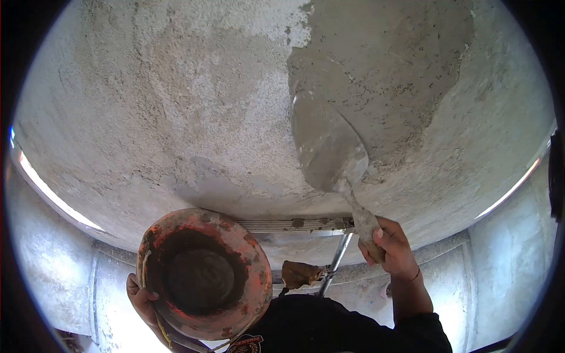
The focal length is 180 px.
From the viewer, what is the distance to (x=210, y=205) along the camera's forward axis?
1.211ft

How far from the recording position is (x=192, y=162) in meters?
0.252

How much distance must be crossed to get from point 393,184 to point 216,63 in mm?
365

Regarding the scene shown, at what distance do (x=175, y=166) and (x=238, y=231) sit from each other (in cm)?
21.9

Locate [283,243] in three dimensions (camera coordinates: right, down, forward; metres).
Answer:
(-0.008, 0.263, 0.681)

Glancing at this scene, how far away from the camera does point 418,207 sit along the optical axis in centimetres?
47.9

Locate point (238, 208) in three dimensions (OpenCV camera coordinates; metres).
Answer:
(-0.102, 0.071, 0.385)

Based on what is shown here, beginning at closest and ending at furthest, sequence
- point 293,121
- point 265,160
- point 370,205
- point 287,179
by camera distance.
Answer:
point 293,121 < point 265,160 < point 287,179 < point 370,205

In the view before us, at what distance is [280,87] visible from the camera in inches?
6.29

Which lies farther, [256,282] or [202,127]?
[256,282]

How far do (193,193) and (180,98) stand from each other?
0.732 feet

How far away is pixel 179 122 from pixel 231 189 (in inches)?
6.60

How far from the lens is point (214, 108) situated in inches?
6.87

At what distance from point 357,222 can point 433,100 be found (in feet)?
0.647

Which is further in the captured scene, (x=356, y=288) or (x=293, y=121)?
(x=356, y=288)

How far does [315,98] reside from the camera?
17.0 centimetres

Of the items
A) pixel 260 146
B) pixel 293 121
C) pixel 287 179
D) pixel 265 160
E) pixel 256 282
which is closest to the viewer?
pixel 293 121

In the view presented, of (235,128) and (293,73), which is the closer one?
(293,73)

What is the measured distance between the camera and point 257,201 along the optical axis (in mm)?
364

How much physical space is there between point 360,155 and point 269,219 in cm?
29.4

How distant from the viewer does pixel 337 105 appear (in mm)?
177

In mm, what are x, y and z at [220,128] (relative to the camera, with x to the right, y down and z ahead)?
(-77, -56, 200)

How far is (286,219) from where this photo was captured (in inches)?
17.87
